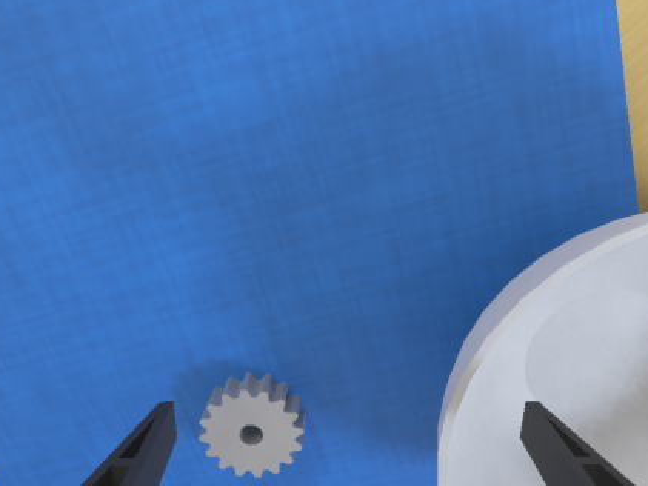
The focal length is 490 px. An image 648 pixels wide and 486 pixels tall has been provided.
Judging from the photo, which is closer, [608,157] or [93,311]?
[608,157]

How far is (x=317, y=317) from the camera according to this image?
0.20 m

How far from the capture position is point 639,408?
0.21 meters

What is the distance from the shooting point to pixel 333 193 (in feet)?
0.61

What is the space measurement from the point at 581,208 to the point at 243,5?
143 millimetres

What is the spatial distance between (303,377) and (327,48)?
132mm

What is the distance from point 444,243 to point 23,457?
0.21m

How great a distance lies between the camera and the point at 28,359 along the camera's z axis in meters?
0.21

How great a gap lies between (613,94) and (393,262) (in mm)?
98

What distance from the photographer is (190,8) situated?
0.550 feet

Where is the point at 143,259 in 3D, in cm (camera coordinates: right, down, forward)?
(-7.2, 0.7, 19.4)

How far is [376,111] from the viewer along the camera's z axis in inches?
6.95

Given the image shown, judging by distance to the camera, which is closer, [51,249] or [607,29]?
[607,29]

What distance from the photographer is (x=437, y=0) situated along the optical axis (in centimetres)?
16.6

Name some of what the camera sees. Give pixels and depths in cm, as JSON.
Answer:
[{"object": "gear", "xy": [259, 411], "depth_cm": 19.9}, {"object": "bowl", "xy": [597, 376], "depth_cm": 20.2}]

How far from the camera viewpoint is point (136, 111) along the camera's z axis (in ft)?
0.58

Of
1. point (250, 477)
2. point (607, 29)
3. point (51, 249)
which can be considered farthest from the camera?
point (250, 477)

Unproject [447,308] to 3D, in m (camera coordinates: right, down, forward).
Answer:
(0.050, 0.027, 0.199)
